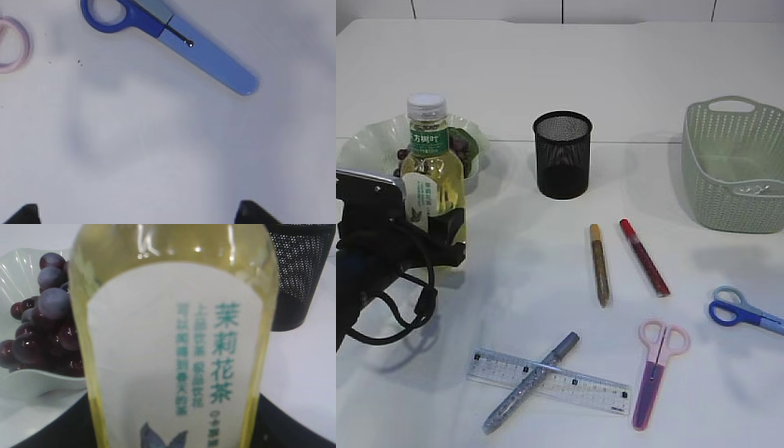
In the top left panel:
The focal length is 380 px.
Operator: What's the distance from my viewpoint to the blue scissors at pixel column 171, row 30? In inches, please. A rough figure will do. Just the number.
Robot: 9
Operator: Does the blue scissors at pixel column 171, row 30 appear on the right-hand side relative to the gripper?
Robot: yes
